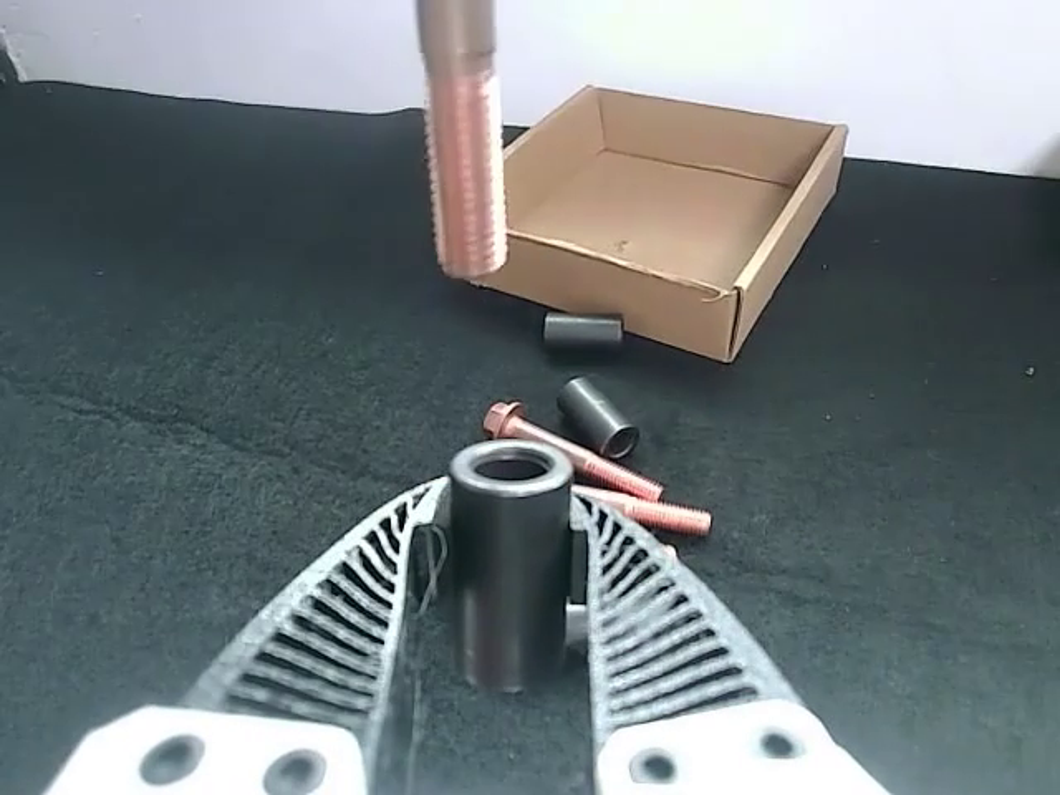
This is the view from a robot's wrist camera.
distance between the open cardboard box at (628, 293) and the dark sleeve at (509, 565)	9.2 inches
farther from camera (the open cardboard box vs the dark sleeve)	The open cardboard box
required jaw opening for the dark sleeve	0.8 inches
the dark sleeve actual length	1.7 inches
